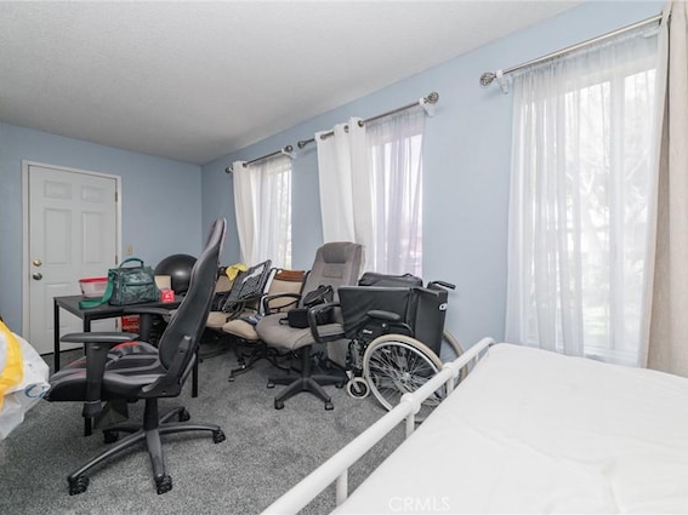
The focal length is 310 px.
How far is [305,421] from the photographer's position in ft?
6.09

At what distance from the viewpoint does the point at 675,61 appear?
55.7 inches

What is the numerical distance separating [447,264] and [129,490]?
83.3 inches

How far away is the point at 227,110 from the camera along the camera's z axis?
2919 millimetres

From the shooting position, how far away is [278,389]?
232 cm

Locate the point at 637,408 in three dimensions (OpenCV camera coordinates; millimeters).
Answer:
(781, 404, 864)

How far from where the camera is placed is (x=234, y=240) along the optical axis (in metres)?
4.11

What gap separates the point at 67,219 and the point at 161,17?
2852 millimetres

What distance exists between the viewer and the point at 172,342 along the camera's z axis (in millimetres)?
1288

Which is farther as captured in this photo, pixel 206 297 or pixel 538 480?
pixel 206 297

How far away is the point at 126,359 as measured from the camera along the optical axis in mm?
1524

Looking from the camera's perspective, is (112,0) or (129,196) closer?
(112,0)

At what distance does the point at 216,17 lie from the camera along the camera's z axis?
175cm

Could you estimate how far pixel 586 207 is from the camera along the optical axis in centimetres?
171

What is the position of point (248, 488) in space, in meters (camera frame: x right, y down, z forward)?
(-0.41, 0.99, 1.33)

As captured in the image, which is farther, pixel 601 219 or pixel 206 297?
pixel 601 219

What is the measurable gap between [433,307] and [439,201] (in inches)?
32.9

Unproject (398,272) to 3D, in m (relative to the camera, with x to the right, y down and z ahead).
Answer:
(0.42, 0.11, 2.43)

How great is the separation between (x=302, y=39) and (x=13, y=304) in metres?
3.78

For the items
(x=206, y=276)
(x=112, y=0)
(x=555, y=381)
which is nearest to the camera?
(x=555, y=381)

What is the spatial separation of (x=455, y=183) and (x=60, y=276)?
417 centimetres

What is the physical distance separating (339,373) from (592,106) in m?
2.38

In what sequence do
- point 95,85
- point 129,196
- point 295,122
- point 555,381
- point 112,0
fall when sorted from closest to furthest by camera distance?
point 555,381
point 112,0
point 95,85
point 295,122
point 129,196
